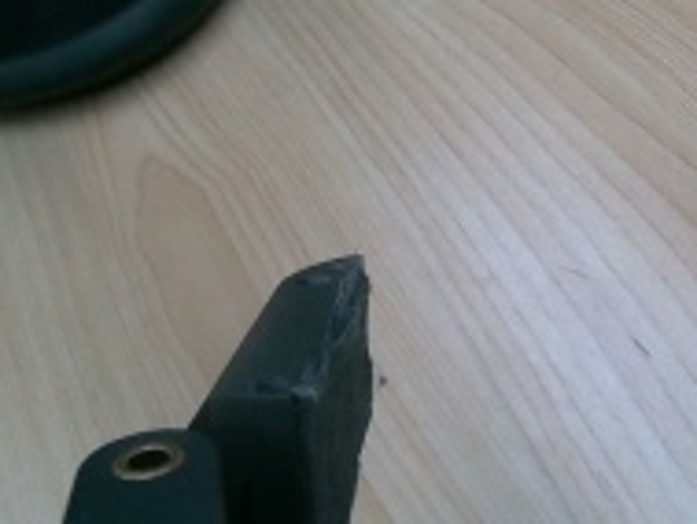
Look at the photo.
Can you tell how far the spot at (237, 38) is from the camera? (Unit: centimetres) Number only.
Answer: 26.6
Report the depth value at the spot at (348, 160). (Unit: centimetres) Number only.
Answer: 22.9
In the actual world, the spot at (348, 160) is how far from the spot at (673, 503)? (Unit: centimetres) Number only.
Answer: 12.5
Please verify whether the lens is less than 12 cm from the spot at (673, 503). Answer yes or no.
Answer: no
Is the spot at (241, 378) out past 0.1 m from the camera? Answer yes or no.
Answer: no
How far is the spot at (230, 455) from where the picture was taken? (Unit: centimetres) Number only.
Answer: 7.5
